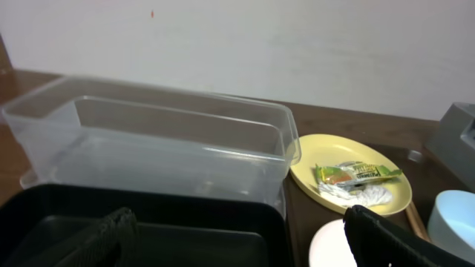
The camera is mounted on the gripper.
Q1. my fingertips and the yellow plate at (x=329, y=150), less than 20cm apart?
A1. No.

Q2. Is the glossy light blue bowl at (x=450, y=227) to your left, gripper-wise?
A2. No.

